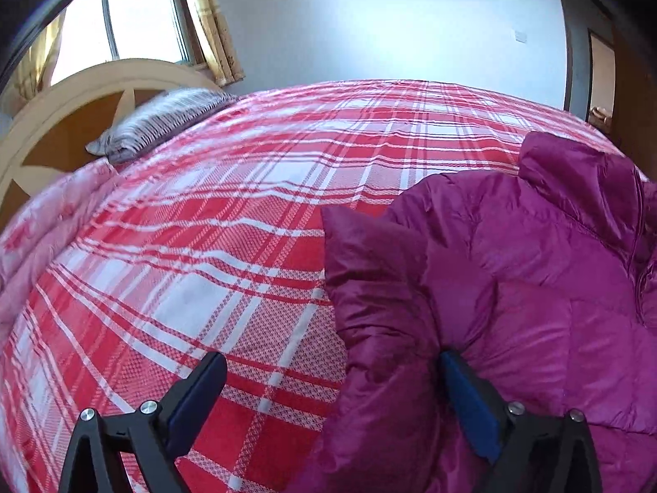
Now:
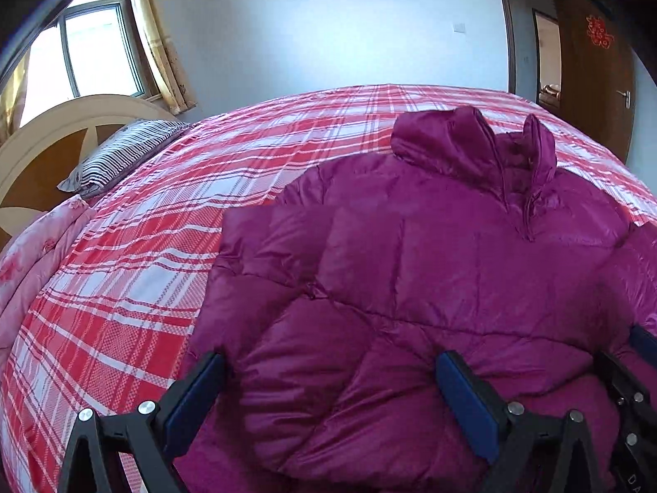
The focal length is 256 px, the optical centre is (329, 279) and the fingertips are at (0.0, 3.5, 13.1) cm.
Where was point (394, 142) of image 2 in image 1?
[529, 166]
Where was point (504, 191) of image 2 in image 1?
[631, 259]
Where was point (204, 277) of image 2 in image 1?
[276, 310]
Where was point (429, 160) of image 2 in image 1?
[568, 201]
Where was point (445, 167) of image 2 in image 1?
[582, 214]
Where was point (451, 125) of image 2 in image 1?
[601, 170]
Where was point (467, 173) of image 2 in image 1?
[610, 234]
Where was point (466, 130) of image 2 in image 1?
[619, 183]
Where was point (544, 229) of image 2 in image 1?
[651, 307]
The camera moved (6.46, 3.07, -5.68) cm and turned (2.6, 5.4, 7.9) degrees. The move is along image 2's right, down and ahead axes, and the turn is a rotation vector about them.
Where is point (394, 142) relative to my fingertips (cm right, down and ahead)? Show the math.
Match in image 1: (529, 166)
Lens distortion: too large to triangulate
Depth ≈ 20.2 cm
Right of the camera ≈ 5.9 cm
Down from the camera ≈ -12.3 cm
From the fingertips = (right, down, depth) − fingertips = (5.9, -12.3, 20.2) − (0.0, 3.5, 13.1) = (5.9, -15.8, 7.1) cm
Would closing now pinch that exact spot? no
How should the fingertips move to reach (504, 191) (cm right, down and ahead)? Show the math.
Match in image 1: (631, 259)
Lens distortion: too large to triangulate
Depth ≈ 15.4 cm
Right of the camera ≈ 13.5 cm
Down from the camera ≈ -6.8 cm
From the fingertips = (right, down, depth) − fingertips = (13.5, -6.8, 15.4) − (0.0, 3.5, 13.1) = (13.5, -10.3, 2.3) cm
Would closing now pinch that exact spot? no
